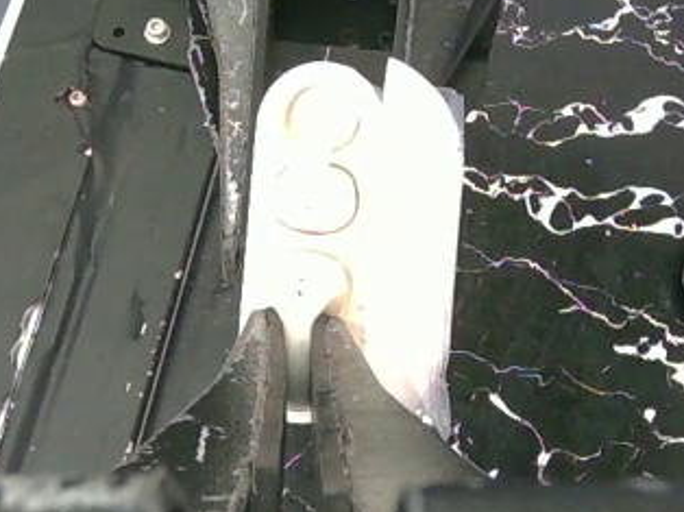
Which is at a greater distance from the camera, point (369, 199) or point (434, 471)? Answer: Point (369, 199)
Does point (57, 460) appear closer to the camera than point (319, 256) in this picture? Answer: No
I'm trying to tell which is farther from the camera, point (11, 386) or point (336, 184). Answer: Point (11, 386)
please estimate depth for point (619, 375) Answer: About 0.427m
